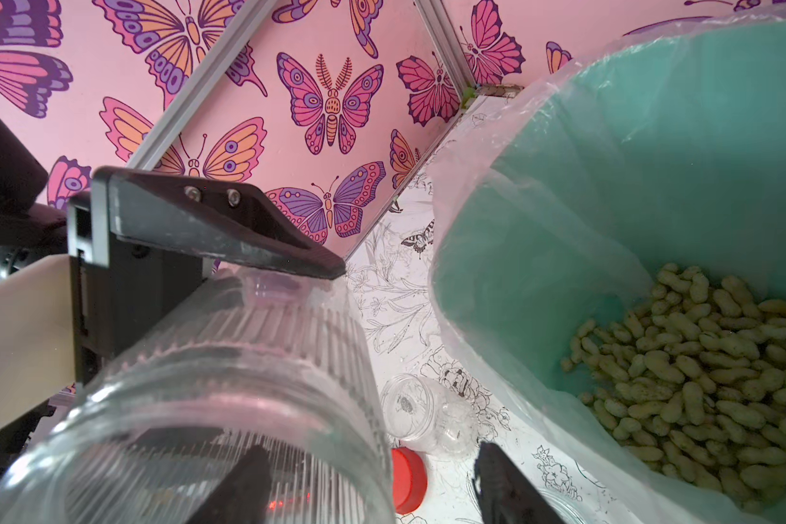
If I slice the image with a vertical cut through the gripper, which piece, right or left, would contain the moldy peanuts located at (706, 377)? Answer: right
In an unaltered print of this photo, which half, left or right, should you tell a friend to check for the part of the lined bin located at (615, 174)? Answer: right
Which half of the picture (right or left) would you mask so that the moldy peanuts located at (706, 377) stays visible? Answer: left
